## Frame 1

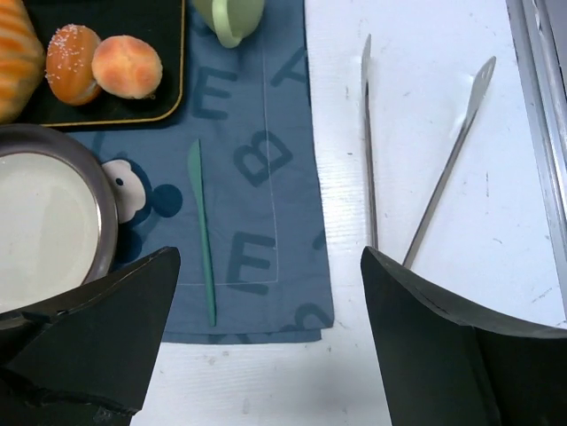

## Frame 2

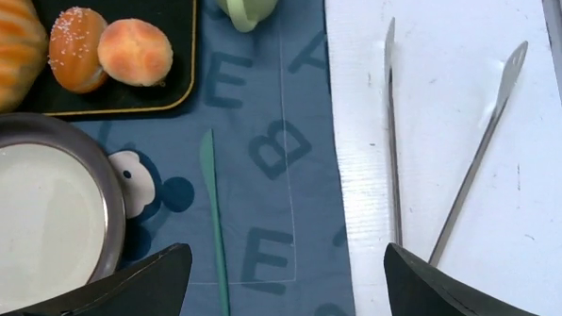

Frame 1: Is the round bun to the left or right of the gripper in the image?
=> left
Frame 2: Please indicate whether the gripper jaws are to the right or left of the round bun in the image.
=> right
